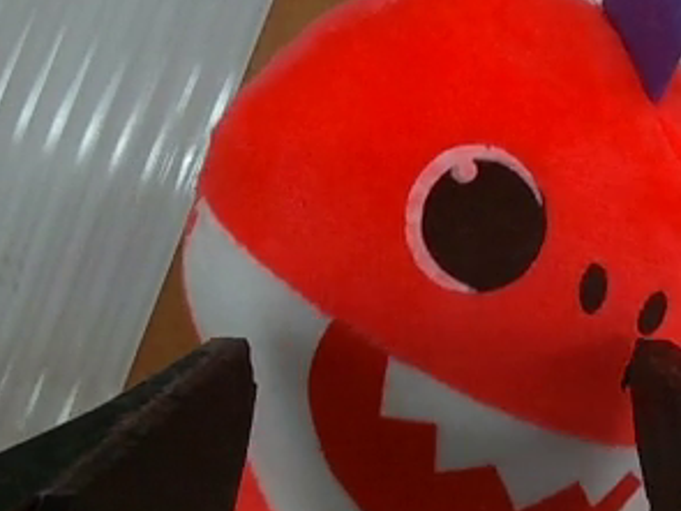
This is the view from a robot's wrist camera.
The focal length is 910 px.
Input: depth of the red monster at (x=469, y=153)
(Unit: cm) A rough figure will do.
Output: approx. 15 cm
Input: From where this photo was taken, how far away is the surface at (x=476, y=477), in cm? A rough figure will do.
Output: approx. 16 cm
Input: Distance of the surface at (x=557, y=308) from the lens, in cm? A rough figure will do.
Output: approx. 15 cm
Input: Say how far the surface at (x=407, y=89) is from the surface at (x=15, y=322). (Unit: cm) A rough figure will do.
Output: approx. 16 cm
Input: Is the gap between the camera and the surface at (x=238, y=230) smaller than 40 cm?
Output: yes
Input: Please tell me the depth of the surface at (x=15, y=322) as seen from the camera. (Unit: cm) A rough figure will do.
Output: approx. 27 cm
